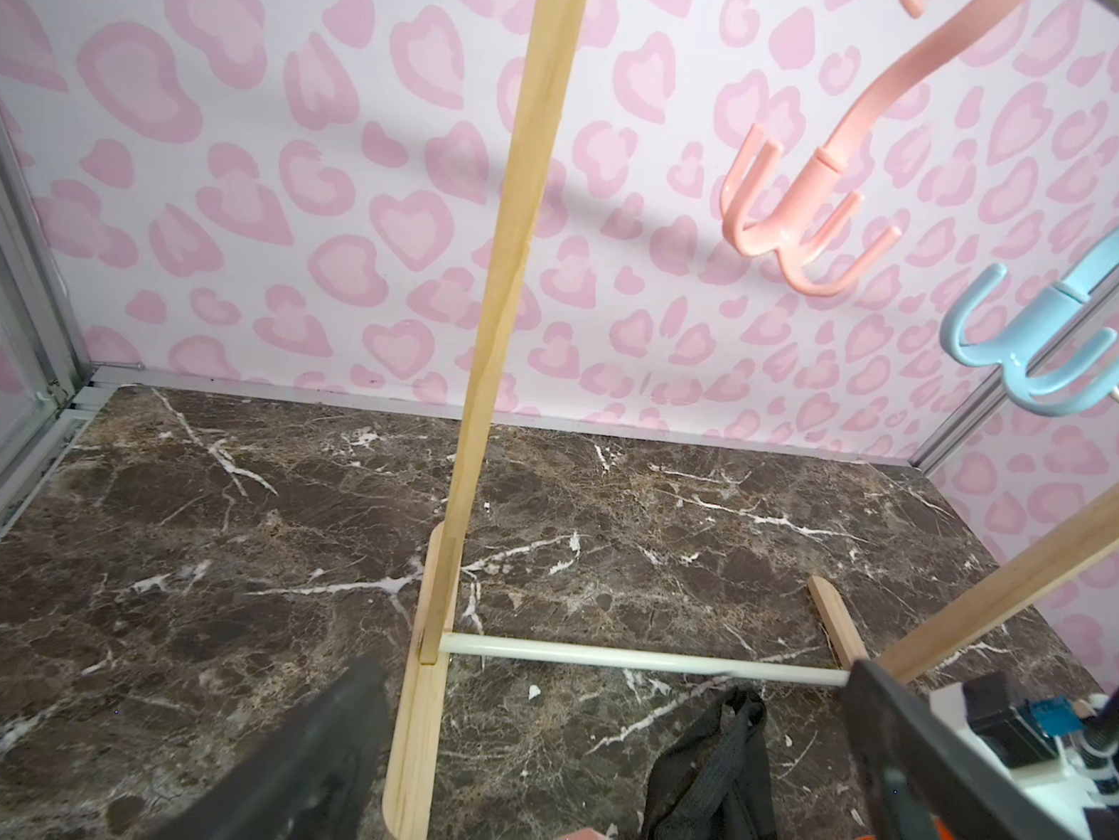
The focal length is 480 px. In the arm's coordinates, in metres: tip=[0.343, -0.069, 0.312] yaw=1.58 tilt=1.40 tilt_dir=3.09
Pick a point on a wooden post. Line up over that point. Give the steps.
Wooden post: at (1112, 530)
Spot straight below the gripper: below the picture
Offset right in the picture ≈ 0.375 m
Offset up in the picture ≈ 0.165 m
Picture right, in the arm's axes = (cos(yaw), sin(yaw)) = (cos(1.58), sin(1.58)) = (-0.009, 1.000)
Picture up, in the arm's axes = (-sin(yaw), cos(yaw)) = (-1.000, -0.009)
Move = offset right × picture right + offset up × picture up = 0.375 × (-0.009, 1.000) + 0.165 × (-1.000, -0.009) = (-0.168, 0.374) m
New position = tip + move = (0.343, -0.069) + (-0.168, 0.374) = (0.175, 0.305) m
Length of the move = √((-0.168)² + 0.374²) = 0.410 m
Lined up before the move (within 0.02 m)? 0.410 ≥ 0.02, so no
